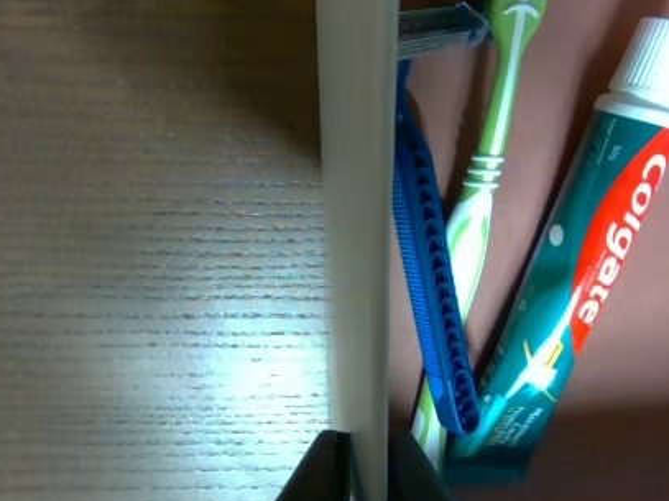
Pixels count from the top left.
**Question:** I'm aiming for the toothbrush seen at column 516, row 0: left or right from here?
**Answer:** right

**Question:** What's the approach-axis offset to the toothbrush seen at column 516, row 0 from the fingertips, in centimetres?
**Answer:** 7.1

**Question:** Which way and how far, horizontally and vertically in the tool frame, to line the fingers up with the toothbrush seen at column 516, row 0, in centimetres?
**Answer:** 3.9 to the right / 7.3 up

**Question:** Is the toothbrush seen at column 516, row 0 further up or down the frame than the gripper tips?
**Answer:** up

